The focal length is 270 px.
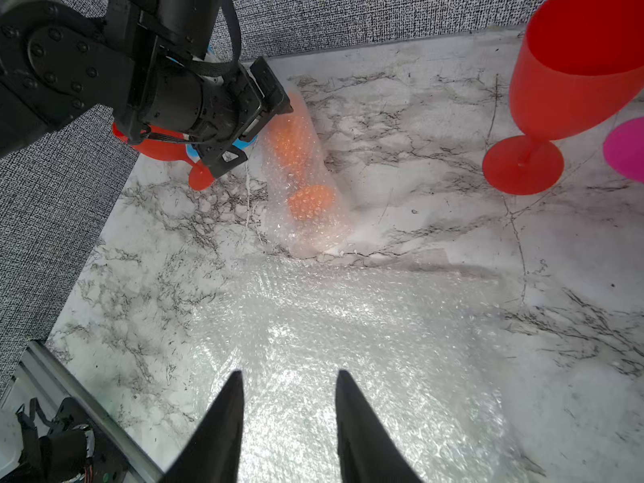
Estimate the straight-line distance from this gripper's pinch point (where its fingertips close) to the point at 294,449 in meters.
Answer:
0.291

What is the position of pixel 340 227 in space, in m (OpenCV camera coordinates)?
(0.023, -0.019, 0.379)

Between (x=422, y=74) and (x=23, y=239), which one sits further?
(x=23, y=239)

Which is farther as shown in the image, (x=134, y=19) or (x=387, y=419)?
(x=387, y=419)

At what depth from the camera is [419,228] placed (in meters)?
0.369

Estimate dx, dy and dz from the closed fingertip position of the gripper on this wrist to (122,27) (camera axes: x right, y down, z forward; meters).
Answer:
(-0.124, -0.184, 0.069)

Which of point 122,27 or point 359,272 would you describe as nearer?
point 122,27

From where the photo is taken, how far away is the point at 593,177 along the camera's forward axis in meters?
0.330

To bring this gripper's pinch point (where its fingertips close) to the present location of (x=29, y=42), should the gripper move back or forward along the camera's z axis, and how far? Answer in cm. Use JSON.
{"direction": "forward", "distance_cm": 3.8}

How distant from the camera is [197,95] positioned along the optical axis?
0.743 feet

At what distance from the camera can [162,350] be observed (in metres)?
0.431

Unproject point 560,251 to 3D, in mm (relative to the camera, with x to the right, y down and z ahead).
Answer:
(246, 9, 317)

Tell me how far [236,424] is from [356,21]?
589 mm

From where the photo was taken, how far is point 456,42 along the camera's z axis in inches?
17.48

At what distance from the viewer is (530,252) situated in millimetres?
324

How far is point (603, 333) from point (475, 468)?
165 mm

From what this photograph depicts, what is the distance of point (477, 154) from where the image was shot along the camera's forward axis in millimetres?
377

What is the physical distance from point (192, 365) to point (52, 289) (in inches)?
18.04

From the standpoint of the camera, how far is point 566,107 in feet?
0.739

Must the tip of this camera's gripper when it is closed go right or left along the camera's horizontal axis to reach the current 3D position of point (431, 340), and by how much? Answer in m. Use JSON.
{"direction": "right", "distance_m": 0.130}

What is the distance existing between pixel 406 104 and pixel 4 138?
1.514ft

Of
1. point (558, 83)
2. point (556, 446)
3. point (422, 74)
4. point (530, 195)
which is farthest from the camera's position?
point (422, 74)

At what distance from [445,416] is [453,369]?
0.142 feet

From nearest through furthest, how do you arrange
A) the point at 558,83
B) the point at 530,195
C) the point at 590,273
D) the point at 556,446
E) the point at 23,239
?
the point at 558,83
the point at 556,446
the point at 590,273
the point at 530,195
the point at 23,239

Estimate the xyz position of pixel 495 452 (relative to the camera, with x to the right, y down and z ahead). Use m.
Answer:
(0.158, 0.182, 0.278)

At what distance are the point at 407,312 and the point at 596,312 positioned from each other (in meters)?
0.165

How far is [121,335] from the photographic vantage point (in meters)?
0.471
